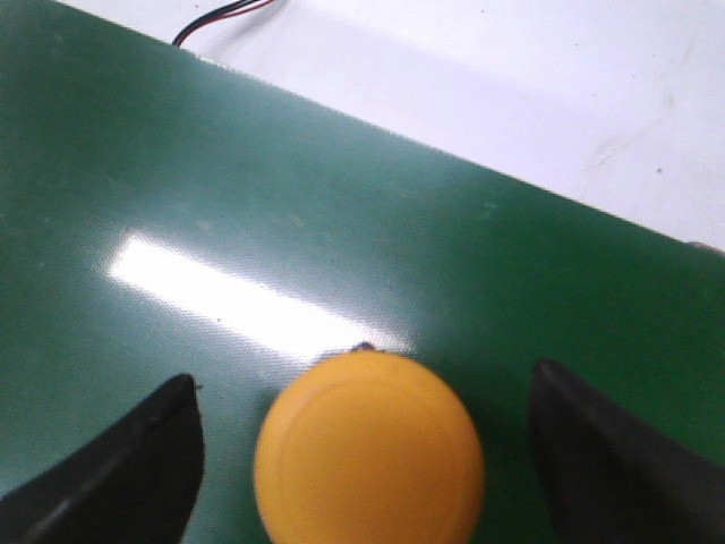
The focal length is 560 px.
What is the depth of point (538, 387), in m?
0.108
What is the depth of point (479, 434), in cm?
16.2
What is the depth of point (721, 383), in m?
0.163
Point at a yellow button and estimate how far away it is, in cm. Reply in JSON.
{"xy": [370, 456], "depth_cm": 11.5}
